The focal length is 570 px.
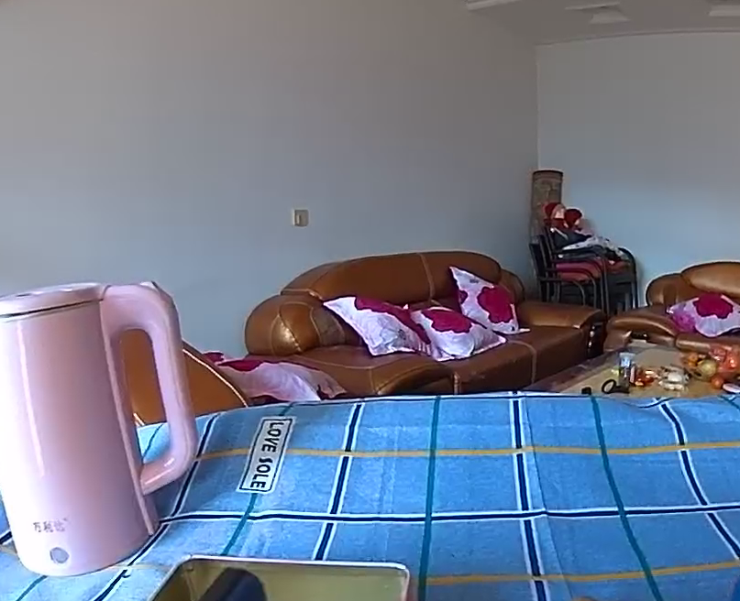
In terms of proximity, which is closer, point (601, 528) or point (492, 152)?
point (601, 528)

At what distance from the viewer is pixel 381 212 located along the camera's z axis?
3.373 meters

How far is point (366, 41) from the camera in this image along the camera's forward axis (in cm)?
320.7

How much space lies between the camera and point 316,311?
2582 millimetres

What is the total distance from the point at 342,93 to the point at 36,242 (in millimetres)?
1861

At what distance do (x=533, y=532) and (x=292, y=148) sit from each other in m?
2.769

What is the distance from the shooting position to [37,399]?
0.367 m

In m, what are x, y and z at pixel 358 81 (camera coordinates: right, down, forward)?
(-0.118, -1.312, 3.198)

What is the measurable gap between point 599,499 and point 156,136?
96.63 inches

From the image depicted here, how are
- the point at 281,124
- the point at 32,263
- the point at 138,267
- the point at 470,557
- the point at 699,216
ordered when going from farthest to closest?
the point at 699,216, the point at 281,124, the point at 138,267, the point at 32,263, the point at 470,557

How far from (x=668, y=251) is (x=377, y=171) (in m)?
2.338

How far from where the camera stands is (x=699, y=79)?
3.651 meters

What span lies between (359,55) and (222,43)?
3.087 ft

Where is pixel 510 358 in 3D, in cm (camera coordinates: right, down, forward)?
(67.2, 27.6, 262.9)

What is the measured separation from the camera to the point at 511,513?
40.4 cm

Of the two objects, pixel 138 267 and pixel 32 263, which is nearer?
pixel 32 263

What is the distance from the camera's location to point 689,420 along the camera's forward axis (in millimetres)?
469

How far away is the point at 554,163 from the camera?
4.563 metres

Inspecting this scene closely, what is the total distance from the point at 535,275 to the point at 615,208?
0.884 meters

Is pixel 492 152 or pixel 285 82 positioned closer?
pixel 285 82

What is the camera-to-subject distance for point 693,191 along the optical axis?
3.757m

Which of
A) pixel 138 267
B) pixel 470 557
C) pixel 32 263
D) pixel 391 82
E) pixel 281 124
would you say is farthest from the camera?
pixel 391 82

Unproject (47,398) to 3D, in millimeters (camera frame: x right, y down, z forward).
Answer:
(-248, 58, 370)
